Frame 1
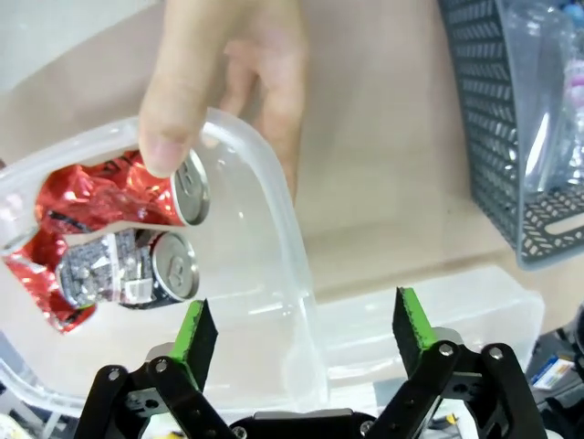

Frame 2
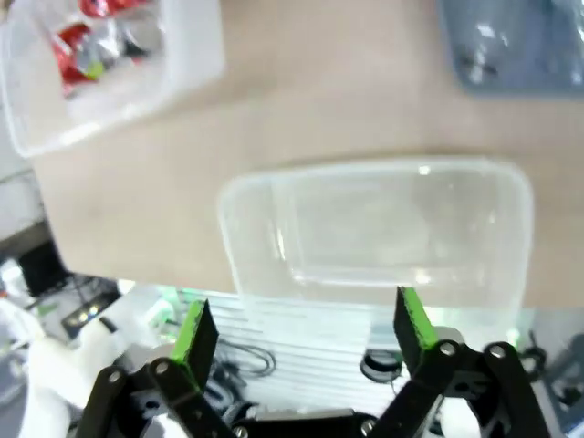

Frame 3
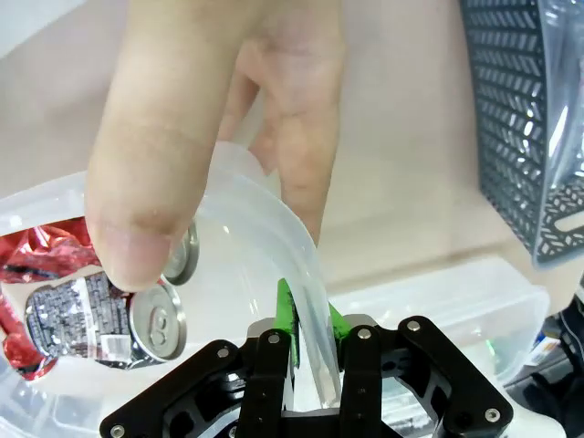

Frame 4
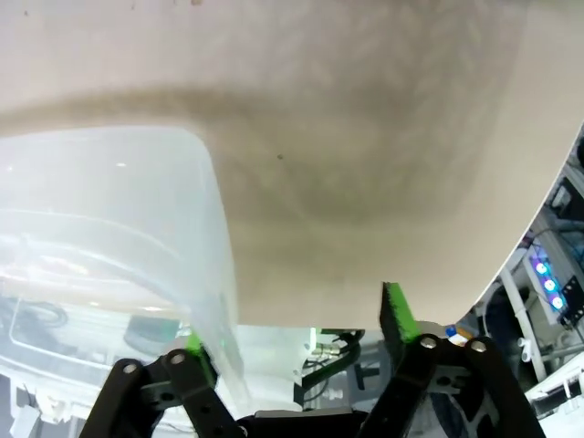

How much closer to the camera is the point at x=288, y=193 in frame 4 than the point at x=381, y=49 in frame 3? 2.8 inches.
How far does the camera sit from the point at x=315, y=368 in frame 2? 29.4 inches.
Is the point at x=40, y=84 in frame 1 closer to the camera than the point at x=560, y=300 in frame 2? Yes.
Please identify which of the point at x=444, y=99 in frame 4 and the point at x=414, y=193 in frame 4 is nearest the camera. The point at x=444, y=99 in frame 4.
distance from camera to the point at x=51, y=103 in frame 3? 10.1 inches.
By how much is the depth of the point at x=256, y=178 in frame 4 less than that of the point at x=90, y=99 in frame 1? 5.3 inches.
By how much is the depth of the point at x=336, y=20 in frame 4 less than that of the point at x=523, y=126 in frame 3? 3.4 inches.
